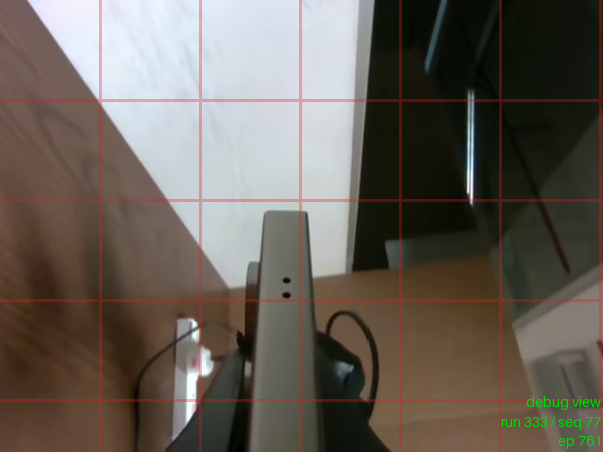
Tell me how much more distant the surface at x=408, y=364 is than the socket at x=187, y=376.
I'd say 32.6 centimeters.

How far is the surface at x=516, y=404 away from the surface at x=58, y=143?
I get 107.9 centimeters.

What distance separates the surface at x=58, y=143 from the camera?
Maybe 44.7 centimeters.

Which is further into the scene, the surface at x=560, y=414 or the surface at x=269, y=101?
The surface at x=560, y=414, by depth.

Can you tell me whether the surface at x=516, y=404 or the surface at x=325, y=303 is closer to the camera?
The nearer one is the surface at x=516, y=404.

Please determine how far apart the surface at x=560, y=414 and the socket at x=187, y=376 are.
Straight line: 312.2 centimeters.

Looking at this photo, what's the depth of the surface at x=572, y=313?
Somewhere near 191.2 centimeters.

